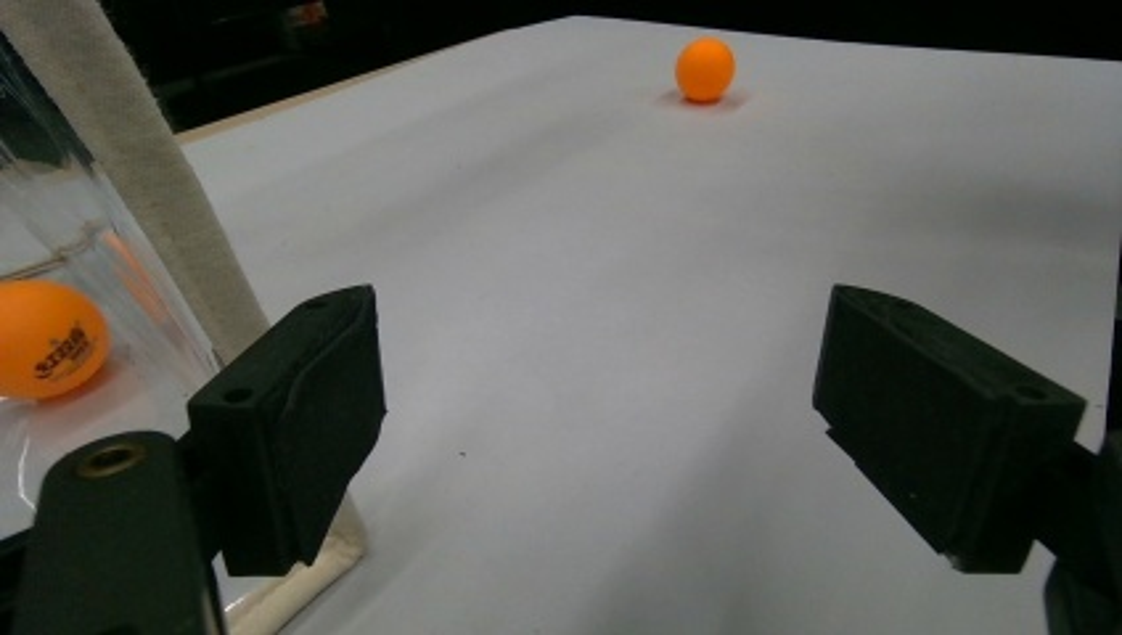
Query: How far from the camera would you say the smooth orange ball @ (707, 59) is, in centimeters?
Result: 38.2 centimeters
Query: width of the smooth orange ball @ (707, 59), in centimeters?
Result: 3.9 centimeters
